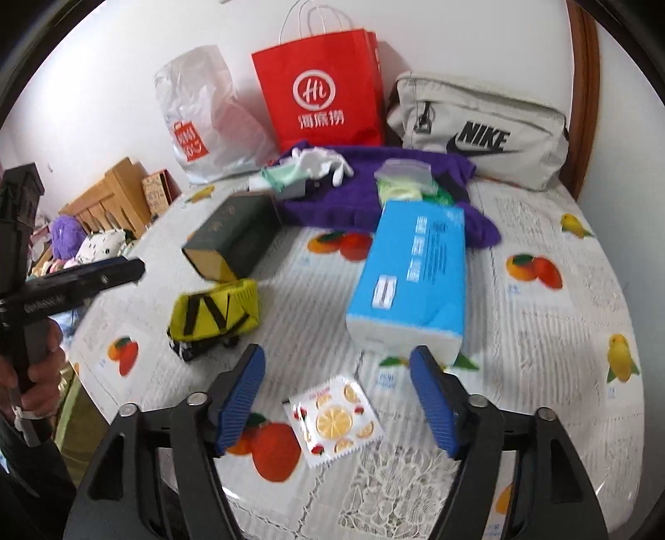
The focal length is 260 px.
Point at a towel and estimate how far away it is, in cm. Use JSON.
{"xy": [358, 195], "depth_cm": 37.9}
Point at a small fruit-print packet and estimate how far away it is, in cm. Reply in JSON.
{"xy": [335, 420], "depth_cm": 18.5}
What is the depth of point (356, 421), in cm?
18.2
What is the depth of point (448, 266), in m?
0.19
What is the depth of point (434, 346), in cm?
17.9
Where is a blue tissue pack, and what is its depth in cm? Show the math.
Pixel: (412, 278)
Endpoints: (362, 269), (466, 289)
Apparent span = sqrt((466 - 362)**2 + (289 - 269)**2) = 106 px
True span ~ 8.5 cm
Depth = focal length * true span / apparent span = 260 * 8.5 / 106 = 20.8 cm
